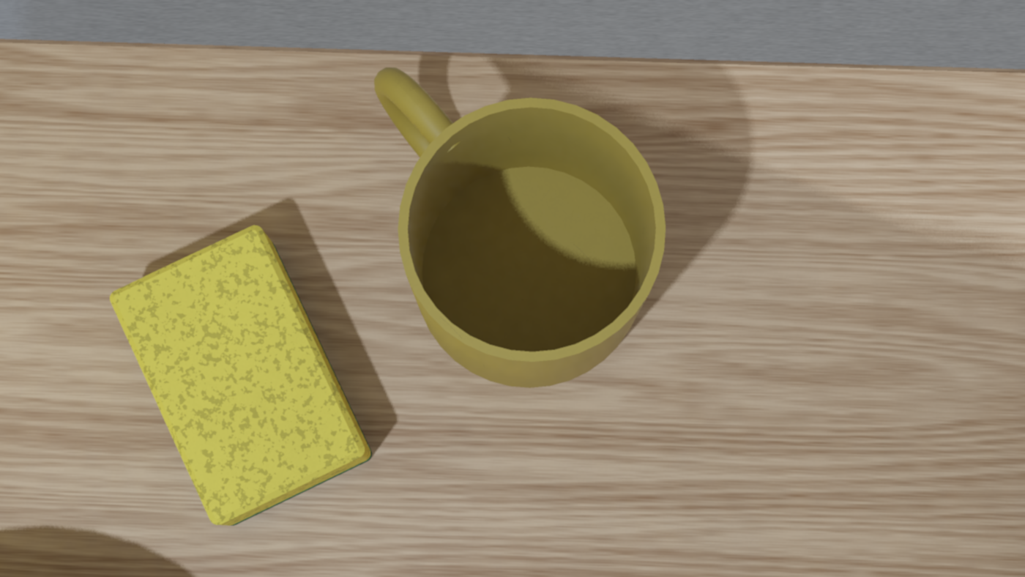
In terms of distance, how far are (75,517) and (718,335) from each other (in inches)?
9.27

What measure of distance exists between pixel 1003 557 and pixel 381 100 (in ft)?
0.880

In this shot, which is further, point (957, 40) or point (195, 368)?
point (957, 40)

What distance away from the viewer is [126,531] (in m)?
0.628

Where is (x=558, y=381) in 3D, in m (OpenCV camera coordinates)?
(0.016, 0.032, 0.625)

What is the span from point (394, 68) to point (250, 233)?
0.078m

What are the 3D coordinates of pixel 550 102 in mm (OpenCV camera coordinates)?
(12, -58, 555)

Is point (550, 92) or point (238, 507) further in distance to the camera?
point (550, 92)

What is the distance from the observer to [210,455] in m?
0.597

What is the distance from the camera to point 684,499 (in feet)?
2.065

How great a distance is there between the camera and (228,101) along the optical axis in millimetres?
650

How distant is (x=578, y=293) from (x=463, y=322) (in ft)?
0.137

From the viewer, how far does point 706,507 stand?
0.629m

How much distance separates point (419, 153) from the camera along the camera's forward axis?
622 mm

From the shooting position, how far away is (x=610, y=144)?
22.22 inches

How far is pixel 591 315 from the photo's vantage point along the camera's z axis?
63.5 centimetres
